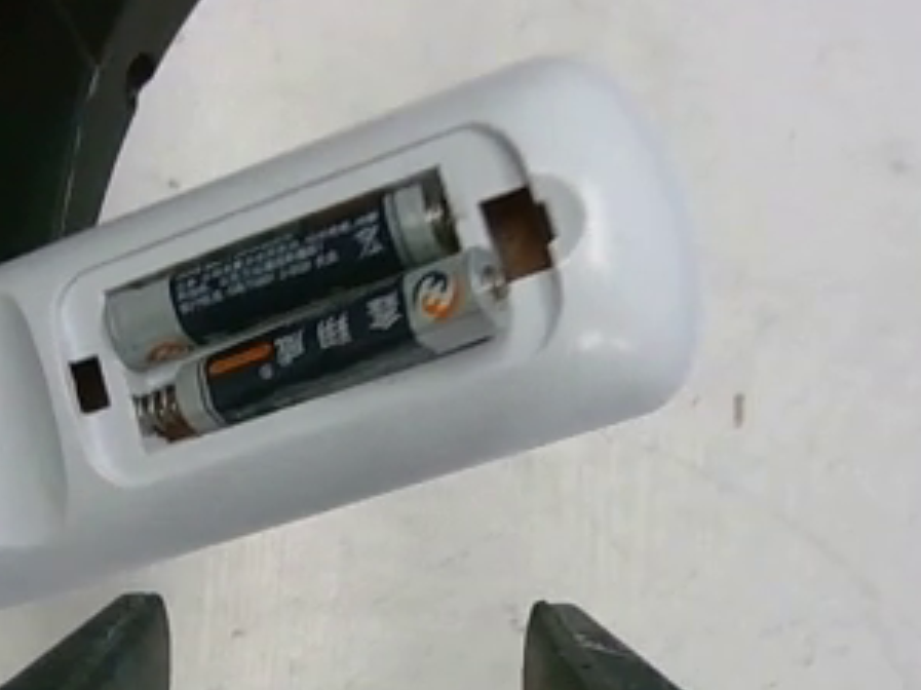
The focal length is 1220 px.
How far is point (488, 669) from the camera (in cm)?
38.2
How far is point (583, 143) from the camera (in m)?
0.14
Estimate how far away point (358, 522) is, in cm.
37.9
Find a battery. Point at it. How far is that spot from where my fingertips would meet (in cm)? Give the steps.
Where the fingertips would meet: at (342, 632), depth ≈ 14.9 cm
Battery: at (389, 229), depth ≈ 13.9 cm
Forward = object depth − fingertip depth = 13.9 − 14.9 = -1.0 cm
Right of the fingertips ≈ 0.6 cm
Down from the fingertips ≈ -4.7 cm
Straight-line distance = √(forward² + right² + down²) = √((-1.0)² + 0.6² + (-4.7)²) = 4.8 cm
